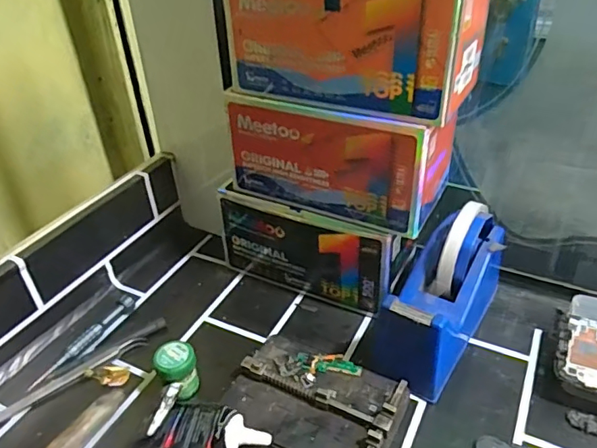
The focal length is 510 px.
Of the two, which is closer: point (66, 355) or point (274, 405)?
point (274, 405)

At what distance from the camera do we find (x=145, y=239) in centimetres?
55.5

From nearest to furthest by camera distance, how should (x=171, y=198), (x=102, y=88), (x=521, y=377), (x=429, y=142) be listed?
(x=429, y=142), (x=521, y=377), (x=171, y=198), (x=102, y=88)

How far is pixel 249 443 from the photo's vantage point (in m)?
0.364

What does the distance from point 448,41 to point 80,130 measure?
2.575 ft

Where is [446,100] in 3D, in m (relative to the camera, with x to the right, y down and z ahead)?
(0.099, -0.083, 0.346)

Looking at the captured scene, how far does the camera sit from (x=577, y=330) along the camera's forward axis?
416 millimetres

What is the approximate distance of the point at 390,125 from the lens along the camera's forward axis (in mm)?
370

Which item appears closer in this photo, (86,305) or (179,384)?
(179,384)

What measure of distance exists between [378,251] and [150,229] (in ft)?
0.860

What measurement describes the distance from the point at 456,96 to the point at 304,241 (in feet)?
0.606

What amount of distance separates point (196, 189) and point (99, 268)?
14.5 cm

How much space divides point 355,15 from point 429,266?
21.5cm

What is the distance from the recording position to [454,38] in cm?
32.2

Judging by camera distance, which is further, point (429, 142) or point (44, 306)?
point (44, 306)

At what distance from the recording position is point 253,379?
16.27 inches

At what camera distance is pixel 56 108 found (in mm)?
885

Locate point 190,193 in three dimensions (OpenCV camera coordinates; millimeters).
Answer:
(-124, -35, 591)

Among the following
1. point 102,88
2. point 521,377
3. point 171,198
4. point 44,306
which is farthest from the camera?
point 102,88

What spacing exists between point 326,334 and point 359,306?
0.042 metres

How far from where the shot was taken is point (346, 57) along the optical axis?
1.167 ft

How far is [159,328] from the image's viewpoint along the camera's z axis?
0.469 m

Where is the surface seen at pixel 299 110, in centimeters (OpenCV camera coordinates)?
(0.1, -8.9, 40.0)
